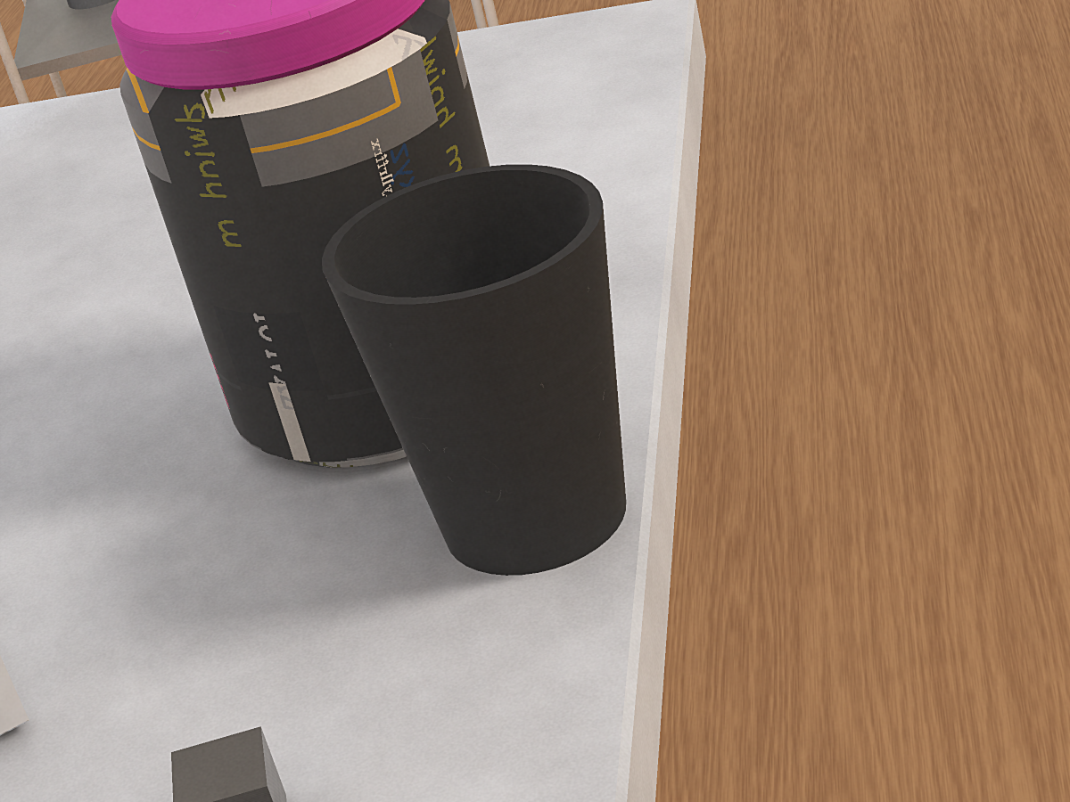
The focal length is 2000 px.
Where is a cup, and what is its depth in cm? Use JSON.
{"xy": [493, 356], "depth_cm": 44.3}
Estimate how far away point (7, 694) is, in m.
0.47
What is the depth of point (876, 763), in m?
1.48
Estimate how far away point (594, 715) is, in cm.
43.5
